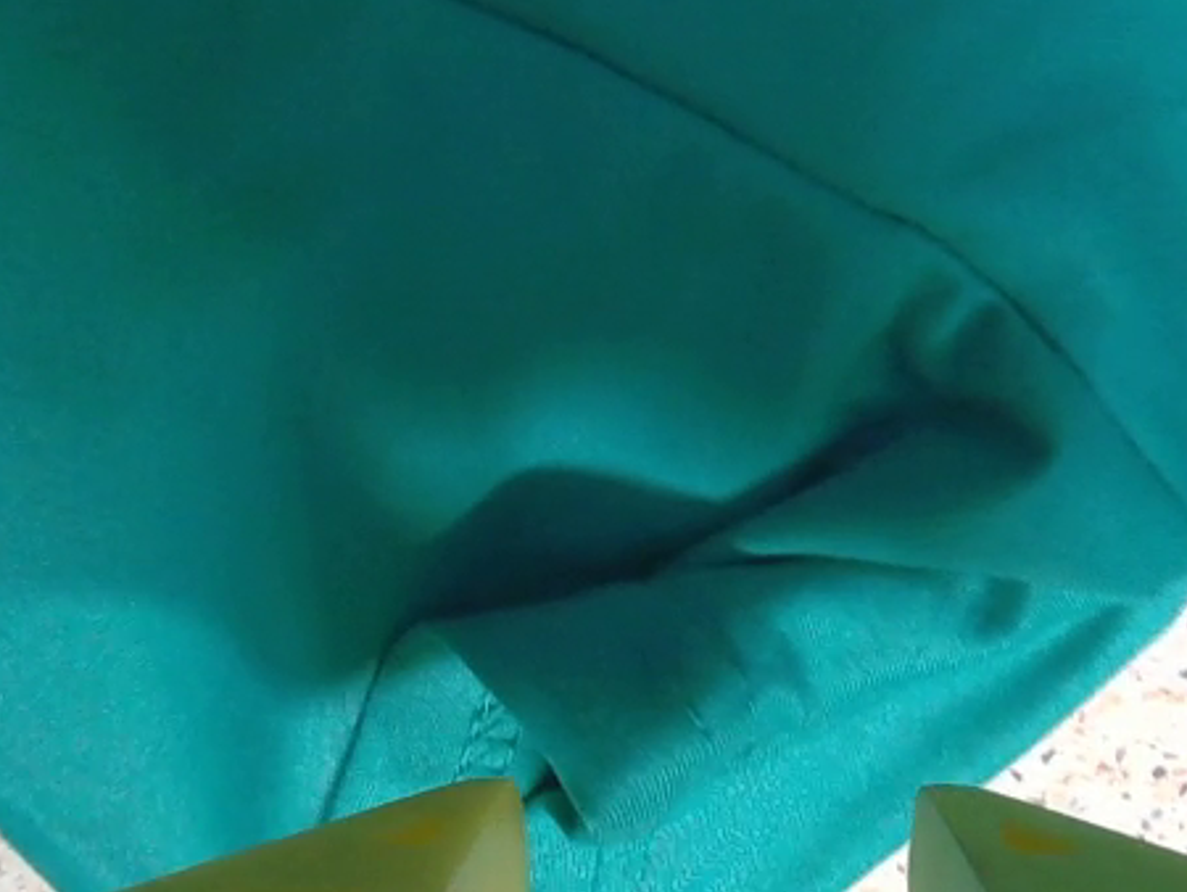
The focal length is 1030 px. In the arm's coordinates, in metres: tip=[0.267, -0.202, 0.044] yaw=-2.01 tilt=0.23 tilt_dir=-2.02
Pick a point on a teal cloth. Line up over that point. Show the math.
Teal cloth: pixel (655, 325)
Going straight down, the gripper lands at: (671, 676)
Error right in the picture ≈ 0.001 m
Error up in the picture ≈ 0.037 m
Picture right, in the arm's axes = (cos(yaw), sin(yaw)) = (cos(-2.01), sin(-2.01)) = (-0.425, -0.905)
Picture up, in the arm's axes = (-sin(yaw), cos(yaw)) = (0.905, -0.425)
Move = error right × picture right + error up × picture up = 0.001 × (-0.425, -0.905) + 0.037 × (0.905, -0.425) = (0.033, -0.017) m
New position = tip + move = (0.267, -0.202) + (0.033, -0.017) = (0.300, -0.219) m
Distance to move = √(0.033² + (-0.017)²) = 0.037 m
Lined up to begin with (within 0.02 m)? 0.037 ≥ 0.02, so no
